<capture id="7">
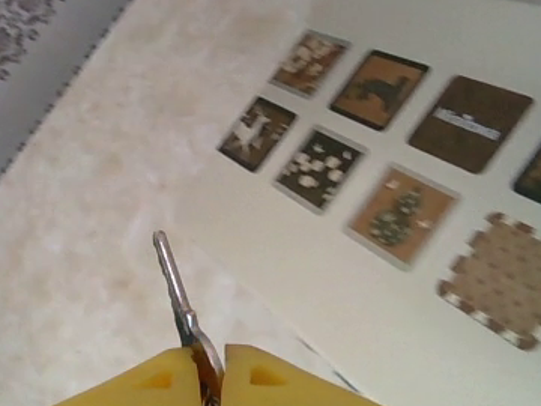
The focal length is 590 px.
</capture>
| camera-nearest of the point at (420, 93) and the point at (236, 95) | point at (420, 93) |
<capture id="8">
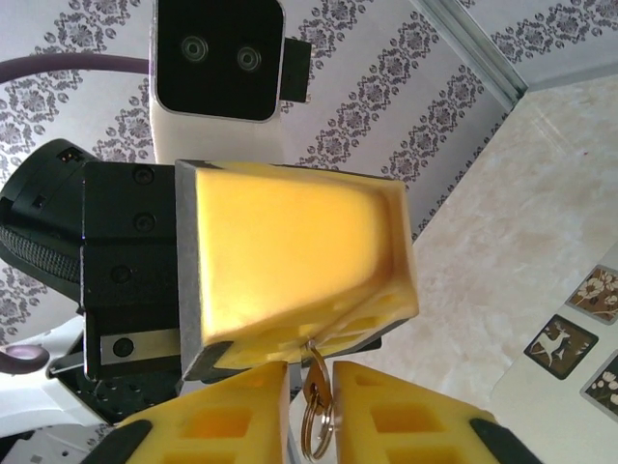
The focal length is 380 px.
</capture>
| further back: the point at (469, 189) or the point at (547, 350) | point at (469, 189) |
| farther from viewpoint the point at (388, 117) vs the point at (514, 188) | point at (388, 117) |
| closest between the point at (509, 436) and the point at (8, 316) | point at (509, 436) |
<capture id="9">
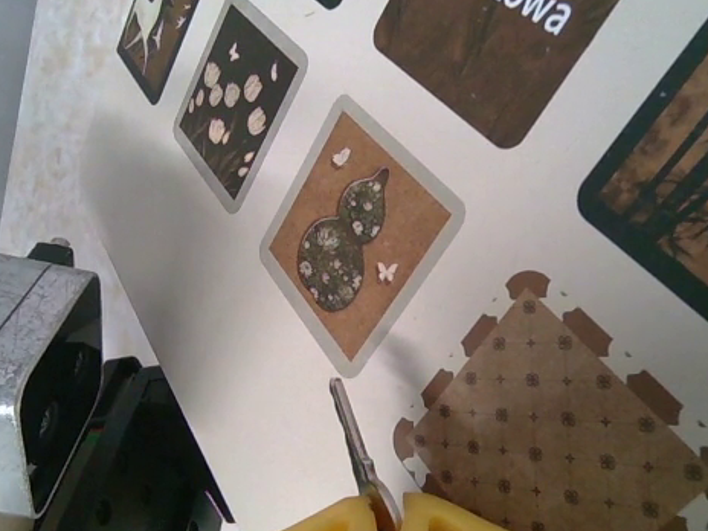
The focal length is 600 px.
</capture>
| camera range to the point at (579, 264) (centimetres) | 7.8 |
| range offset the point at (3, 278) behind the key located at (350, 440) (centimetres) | 3.6 |
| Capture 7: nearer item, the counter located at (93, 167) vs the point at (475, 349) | point at (475, 349) |
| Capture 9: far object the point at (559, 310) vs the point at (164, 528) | point at (164, 528) |
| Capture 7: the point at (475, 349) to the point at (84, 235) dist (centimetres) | 36.8 |
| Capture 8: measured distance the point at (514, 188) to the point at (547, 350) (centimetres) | 32.8 |
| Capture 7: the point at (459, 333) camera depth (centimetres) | 22.4 |
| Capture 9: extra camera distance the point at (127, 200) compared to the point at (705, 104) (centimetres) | 10.8 |
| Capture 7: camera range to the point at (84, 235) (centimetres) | 50.4 |
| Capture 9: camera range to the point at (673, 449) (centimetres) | 6.8 |
